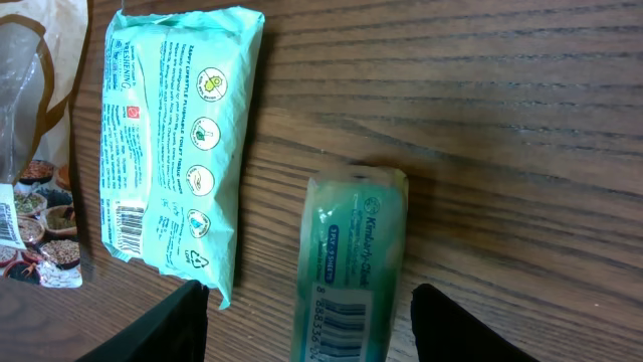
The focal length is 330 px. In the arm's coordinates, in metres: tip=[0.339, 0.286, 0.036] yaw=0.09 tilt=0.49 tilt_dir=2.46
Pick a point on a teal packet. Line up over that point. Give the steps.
Teal packet: at (354, 220)
Going straight down, the gripper lands at: (318, 299)
Gap right in the picture ≈ 0.012 m
Gap up in the picture ≈ 0.026 m
Picture right, in the arm's axes = (cos(yaw), sin(yaw)) = (cos(0.09), sin(0.09)) = (0.996, 0.090)
Picture up, in the arm's axes = (-sin(yaw), cos(yaw)) = (-0.090, 0.996)
Move = gap right · picture right + gap up · picture up = 0.012 · (0.996, 0.090) + 0.026 · (-0.090, 0.996) = (0.010, 0.027) m
Target = tip + move = (0.339, 0.286) + (0.010, 0.027) = (0.349, 0.313) m
Distance to move = √(0.010² + 0.027²) = 0.029 m
Already lined up (within 0.02 m)? 0.029 ≥ 0.02, so no
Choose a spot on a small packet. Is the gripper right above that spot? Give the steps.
Small packet: at (43, 24)
Going straight down, the gripper lands at: (318, 299)
Gap right in the picture ≈ -0.178 m
Gap up in the picture ≈ 0.111 m
Picture right, in the arm's axes = (cos(yaw), sin(yaw)) = (cos(0.09), sin(0.09)) = (0.996, 0.090)
Picture up, in the arm's axes = (-sin(yaw), cos(yaw)) = (-0.090, 0.996)
Move = gap right · picture right + gap up · picture up = -0.178 · (0.996, 0.090) + 0.111 · (-0.090, 0.996) = (-0.187, 0.095) m
Target = tip + move = (0.339, 0.286) + (-0.187, 0.095) = (0.152, 0.381) m
Distance to move = √((-0.187)² + 0.095²) = 0.210 m
Lined up (within 0.02 m)? 0.210 ≥ 0.02, so no
